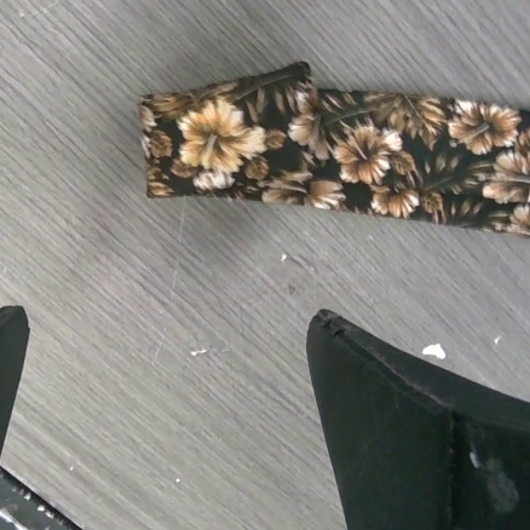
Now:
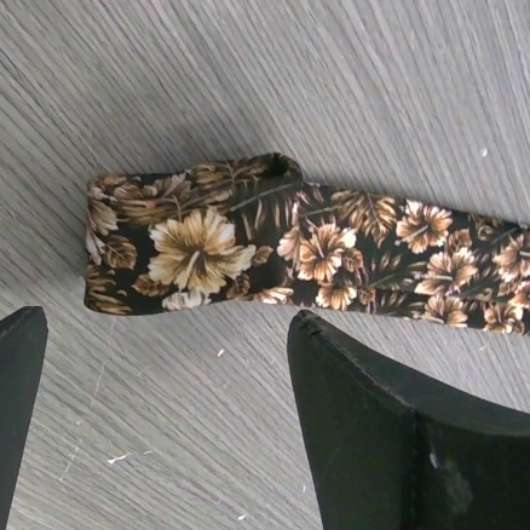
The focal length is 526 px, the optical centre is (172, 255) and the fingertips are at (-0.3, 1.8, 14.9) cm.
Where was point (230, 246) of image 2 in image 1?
[240, 128]
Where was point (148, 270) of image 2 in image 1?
[180, 155]
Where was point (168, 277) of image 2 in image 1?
[195, 160]
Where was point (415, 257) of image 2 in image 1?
[477, 158]
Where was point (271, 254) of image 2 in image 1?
[285, 139]
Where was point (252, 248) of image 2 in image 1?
[260, 130]
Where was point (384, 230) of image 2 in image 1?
[434, 132]
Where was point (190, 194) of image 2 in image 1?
[204, 90]
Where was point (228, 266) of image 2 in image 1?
[241, 146]
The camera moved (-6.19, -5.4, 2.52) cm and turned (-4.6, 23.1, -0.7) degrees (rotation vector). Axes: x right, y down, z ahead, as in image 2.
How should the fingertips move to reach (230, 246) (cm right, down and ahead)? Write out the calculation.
Match in image 1: (240, 128)
Lens distortion: small
With the camera's turn undone = (240, 128) rotated by (4.6, -23.1, 0.7) degrees = (25, 77)
Shift in x = 25 - 230 = -205 px
Pixels from centre = 25 - 172 = -147 px
Depth = (focal length * move right - pixels from centre * move ahead) / shift = (526 * (-6.19) - (-147) * 2.52) / (-205) = (-3255.94 - (-370.44)) / (-205) = -2885.5 / (-205) = 14.1 cm
Right of the camera = (x - centre x) * depth / focal length = (230 - 172) * 14.1 / 526 = 1.6 cm
Down from the camera = (y - centre y) * depth / focal length = (246 - 255) * 14.1 / 526 = -0.2 cm
From the fingertips = (right, down, depth) - fingertips = (1.6, -0.2, 14.1) - (-0.3, 1.8, 14.9) = (1.9, -2.0, -0.8) cm
Would the fingertips close on that exact spot? no
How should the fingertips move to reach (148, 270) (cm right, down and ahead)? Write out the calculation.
Match in image 1: (180, 155)
Lens distortion: small
With the camera's turn undone = (180, 155) rotated by (4.6, -23.1, 0.7) degrees = (-44, 99)
Shift in x = -44 - 148 = -192 px
Pixels from centre = -44 - 172 = -216 px
Depth = (focal length * move right - pixels from centre * move ahead) / shift = (526 * (-6.19) - (-216) * 2.52) / (-192) = (-3255.94 - (-544.32)) / (-192) = -2711.62 / (-192) = 14.1 cm
Right of the camera = (x - centre x) * depth / focal length = (148 - 172) * 14.1 / 526 = -0.6 cm
Down from the camera = (y - centre y) * depth / focal length = (270 - 255) * 14.1 / 526 = 0.4 cm
From the fingertips = (right, down, depth) - fingertips = (-0.6, 0.4, 14.1) - (-0.3, 1.8, 14.9) = (-0.3, -1.4, -0.8) cm
Would the fingertips close on that exact spot? maybe
